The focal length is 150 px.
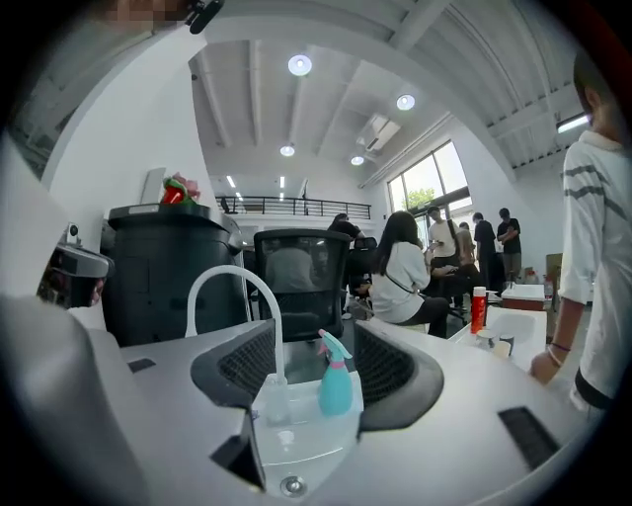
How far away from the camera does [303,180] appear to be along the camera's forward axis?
616.1 cm

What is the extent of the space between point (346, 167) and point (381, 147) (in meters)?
1.819

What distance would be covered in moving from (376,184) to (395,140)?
2140mm

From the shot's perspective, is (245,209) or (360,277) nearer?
(360,277)

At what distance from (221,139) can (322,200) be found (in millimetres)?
4968

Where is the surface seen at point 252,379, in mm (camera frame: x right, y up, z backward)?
(-35, -71, -63)

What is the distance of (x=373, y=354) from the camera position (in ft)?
0.222

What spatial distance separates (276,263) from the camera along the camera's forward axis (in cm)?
72.7

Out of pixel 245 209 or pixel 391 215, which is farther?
pixel 245 209

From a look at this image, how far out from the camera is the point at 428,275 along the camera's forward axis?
799mm

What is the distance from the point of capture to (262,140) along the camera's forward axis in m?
5.215

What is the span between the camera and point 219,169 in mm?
5194

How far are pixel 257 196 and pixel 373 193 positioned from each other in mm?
5273

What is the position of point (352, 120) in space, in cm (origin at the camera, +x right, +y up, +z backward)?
(127.0, 458.5, -421.3)

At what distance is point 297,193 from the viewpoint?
629.7 centimetres

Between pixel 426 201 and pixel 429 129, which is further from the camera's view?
pixel 426 201

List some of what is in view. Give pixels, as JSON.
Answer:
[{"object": "bottle", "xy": [336, 382]}, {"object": "faucet", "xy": [279, 341]}]

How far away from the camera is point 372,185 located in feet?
20.978
